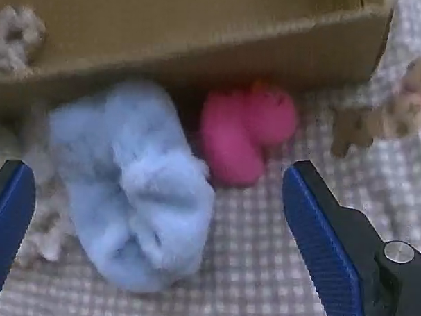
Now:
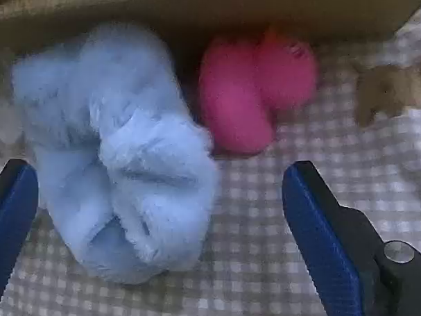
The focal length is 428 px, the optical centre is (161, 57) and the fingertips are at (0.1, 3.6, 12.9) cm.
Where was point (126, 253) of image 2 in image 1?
[142, 264]
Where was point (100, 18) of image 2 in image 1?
[119, 76]
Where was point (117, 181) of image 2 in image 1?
[134, 203]
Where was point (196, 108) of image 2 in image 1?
[198, 147]
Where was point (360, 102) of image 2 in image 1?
[336, 138]
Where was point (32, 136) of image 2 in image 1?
[65, 173]
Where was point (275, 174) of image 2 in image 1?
[266, 201]
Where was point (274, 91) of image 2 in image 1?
[261, 132]
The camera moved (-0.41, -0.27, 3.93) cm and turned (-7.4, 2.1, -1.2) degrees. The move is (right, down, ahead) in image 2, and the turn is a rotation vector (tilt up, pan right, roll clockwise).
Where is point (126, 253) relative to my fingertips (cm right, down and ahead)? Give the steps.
Match in image 1: (142, 264)
Lens distortion: too large to triangulate
Depth by eye ~ 14.5 cm
Right of the camera ~ -1.3 cm
Down from the camera ~ 7.2 cm
From the fingertips = (right, down, depth) - fingertips = (-1.3, 7.2, 14.5) - (0.1, 3.6, 12.9) = (-1.4, 3.6, 1.6) cm
Between the fingers? no
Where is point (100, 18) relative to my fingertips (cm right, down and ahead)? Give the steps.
Match in image 1: (119, 76)
Lens distortion: small
With the camera's turn undone = (119, 76) rotated by (7.4, -2.1, 1.2) degrees = (103, 20)
Shift in x = 103 - 100 = 3 px, too small to triangulate
Depth by eye ~ 13.6 cm
Right of the camera = (x - centre x) * depth / focal length = (100 - 161) * 13.6 / 428 = -1.9 cm
Down from the camera = (y - centre y) * depth / focal length = (18 - 57) * 13.6 / 428 = -1.2 cm
From the fingertips = (right, down, depth) - fingertips = (-1.9, -1.2, 13.6) - (0.1, 3.6, 12.9) = (-2.0, -4.8, 0.7) cm
Between the fingers? no
